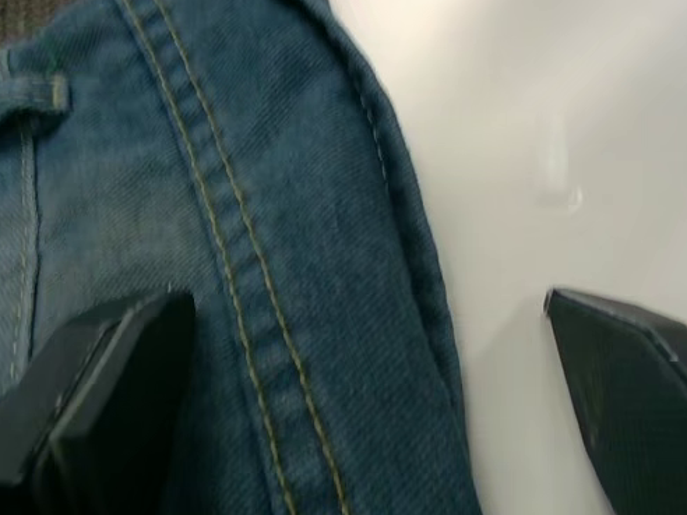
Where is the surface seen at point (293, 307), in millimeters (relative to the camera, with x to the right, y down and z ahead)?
(-8, 8, 88)

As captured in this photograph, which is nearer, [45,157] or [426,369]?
[426,369]

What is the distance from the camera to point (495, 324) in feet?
0.334

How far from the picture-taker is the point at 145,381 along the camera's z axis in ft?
0.228

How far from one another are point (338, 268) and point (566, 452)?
4.8 centimetres

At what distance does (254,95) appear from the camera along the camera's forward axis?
110 mm

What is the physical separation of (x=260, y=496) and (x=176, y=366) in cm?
2.2

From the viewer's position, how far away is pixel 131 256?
9.8 cm

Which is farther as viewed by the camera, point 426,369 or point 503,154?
point 503,154

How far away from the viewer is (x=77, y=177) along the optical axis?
0.358ft

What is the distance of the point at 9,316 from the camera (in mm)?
98

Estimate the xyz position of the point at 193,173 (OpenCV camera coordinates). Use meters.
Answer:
(-0.028, -0.015, 0.102)

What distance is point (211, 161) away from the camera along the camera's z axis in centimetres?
10.3

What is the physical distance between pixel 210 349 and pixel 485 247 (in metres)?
0.057

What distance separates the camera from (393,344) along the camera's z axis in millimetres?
86

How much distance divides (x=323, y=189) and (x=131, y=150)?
41 mm

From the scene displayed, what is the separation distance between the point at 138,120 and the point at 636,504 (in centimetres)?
11.0

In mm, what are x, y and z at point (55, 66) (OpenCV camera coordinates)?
(-65, -43, 124)

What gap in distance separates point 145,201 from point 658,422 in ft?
0.293

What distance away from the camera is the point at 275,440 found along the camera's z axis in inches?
3.10
